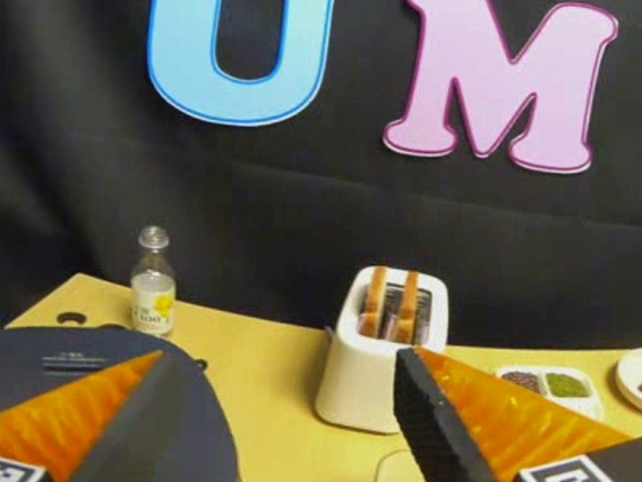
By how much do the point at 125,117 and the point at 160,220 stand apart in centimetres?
19.1

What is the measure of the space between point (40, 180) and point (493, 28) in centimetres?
77.0

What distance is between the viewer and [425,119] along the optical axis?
687 millimetres

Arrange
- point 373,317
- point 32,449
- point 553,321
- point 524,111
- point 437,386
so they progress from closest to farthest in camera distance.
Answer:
point 32,449 → point 437,386 → point 373,317 → point 524,111 → point 553,321

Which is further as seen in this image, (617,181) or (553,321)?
(553,321)

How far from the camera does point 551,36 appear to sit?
0.620 metres

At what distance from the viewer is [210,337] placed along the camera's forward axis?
73.3cm

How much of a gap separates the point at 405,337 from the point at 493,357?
0.949ft

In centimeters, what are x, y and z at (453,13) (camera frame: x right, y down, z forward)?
(19.2, -34.7, 62.5)

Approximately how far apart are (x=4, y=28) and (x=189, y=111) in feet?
1.221

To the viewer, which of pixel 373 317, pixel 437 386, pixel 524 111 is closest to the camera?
pixel 437 386

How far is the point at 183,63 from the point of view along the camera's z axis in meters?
0.686

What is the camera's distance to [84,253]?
0.817m

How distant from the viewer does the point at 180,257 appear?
0.806 meters

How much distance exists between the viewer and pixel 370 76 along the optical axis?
2.217 ft

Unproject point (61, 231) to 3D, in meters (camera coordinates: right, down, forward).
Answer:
(-0.448, 0.001, 0.815)

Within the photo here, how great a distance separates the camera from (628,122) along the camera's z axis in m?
0.657

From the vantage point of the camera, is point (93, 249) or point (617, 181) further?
point (93, 249)

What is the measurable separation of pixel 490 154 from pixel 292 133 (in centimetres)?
29.1

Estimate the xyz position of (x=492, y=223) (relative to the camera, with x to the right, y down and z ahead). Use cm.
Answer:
(25.6, -2.1, 73.9)

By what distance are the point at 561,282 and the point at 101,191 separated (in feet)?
2.467

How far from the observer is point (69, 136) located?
72.3 centimetres

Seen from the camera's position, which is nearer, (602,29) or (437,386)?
(437,386)
